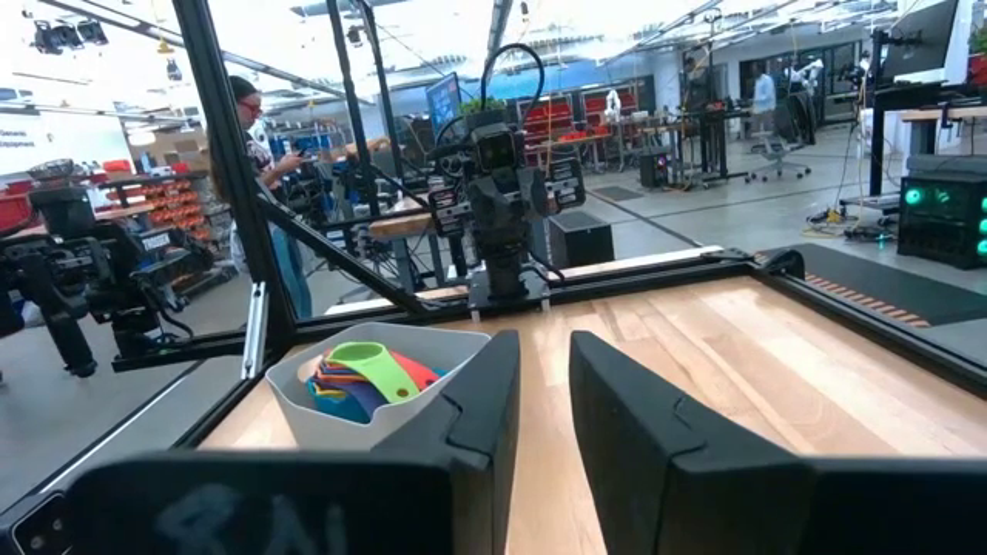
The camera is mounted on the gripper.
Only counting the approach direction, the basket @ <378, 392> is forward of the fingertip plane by 10.8 inches.
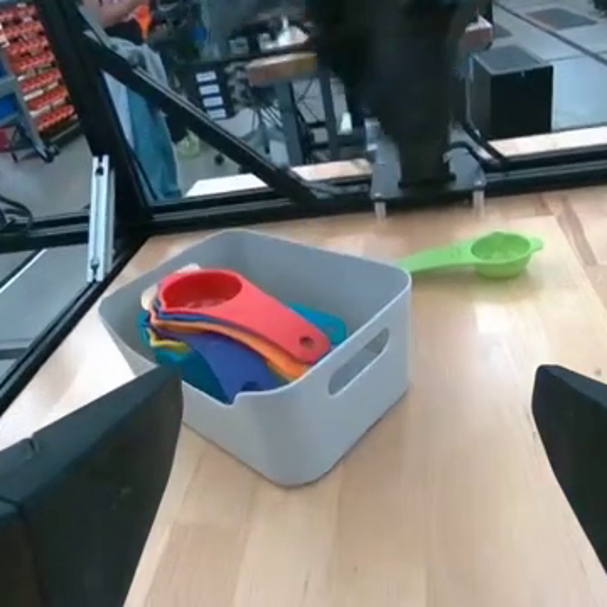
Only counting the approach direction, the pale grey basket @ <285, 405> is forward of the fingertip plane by 5.8 inches.
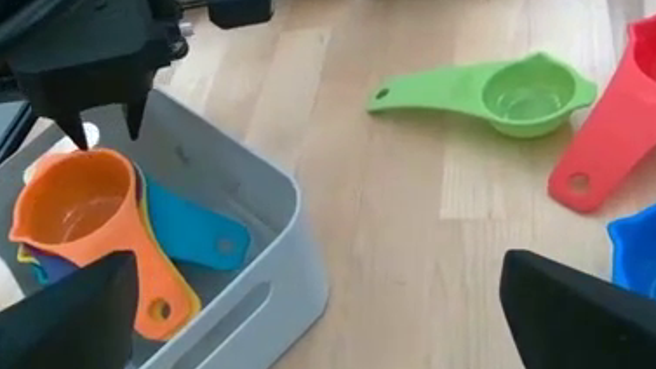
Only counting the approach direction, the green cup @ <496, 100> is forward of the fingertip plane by 9.2 inches.
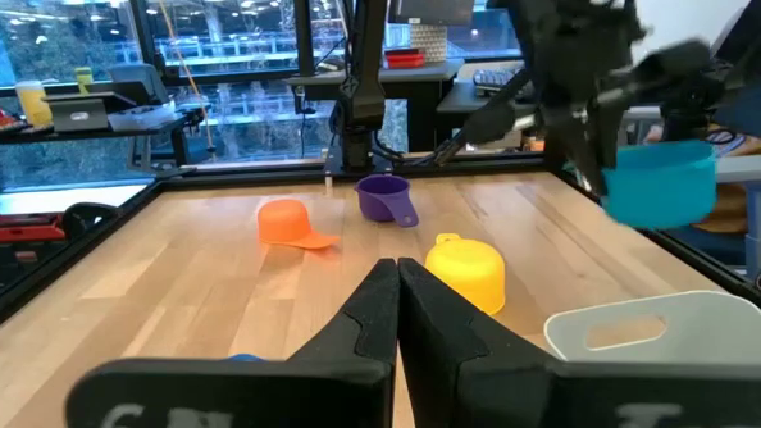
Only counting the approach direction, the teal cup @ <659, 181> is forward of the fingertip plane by 8.4 inches.
